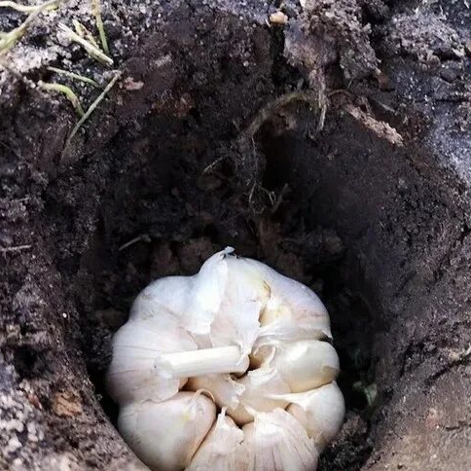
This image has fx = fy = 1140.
Based on this photo, what's the distance between the green plant sprout located at x=90, y=110 and the garlic bulb located at x=228, y=380? Roughly is fine.
Answer:
Just about 74 millimetres.
In this picture, how far from the camera is the green plant sprout located at x=90, y=110? Roughly is fine.
Answer:
It's 273 millimetres away.
What's the depth of the garlic bulb located at x=228, y=380 in this frame? Roughly is fine.
Answer:
The garlic bulb located at x=228, y=380 sits about 281 millimetres away.
Could you estimate how far the white garlic clove located at x=167, y=430 is from the camera? Roughly is fine.
Answer:
About 275 millimetres from the camera.
How far back from the lens is the spot at x=353, y=410? Roughly is fine.
Answer:
Roughly 301 millimetres from the viewpoint.
Checking: how far is the spot at x=411, y=421 from my camera right now? Roughly is fine.
Answer:
Roughly 278 millimetres from the viewpoint.
